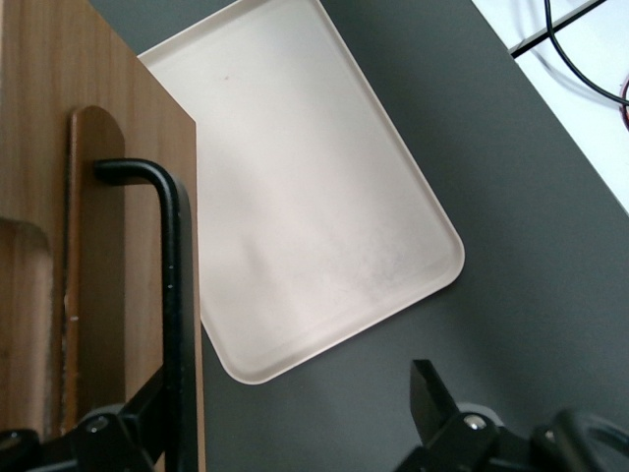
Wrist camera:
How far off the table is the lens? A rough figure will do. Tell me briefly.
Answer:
The camera is at 40 cm.
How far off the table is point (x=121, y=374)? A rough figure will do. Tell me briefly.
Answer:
Its height is 25 cm.
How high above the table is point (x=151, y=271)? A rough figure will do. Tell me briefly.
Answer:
It's 22 cm up.
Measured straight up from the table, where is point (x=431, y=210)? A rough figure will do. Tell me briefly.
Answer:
It's 0 cm up.
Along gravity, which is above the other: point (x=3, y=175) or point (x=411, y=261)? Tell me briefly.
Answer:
Point (x=3, y=175) is higher.
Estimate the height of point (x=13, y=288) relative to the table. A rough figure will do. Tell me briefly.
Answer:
Its height is 28 cm.
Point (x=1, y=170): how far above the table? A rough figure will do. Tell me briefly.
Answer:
It's 29 cm up.
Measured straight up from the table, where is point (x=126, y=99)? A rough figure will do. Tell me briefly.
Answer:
Its height is 23 cm.
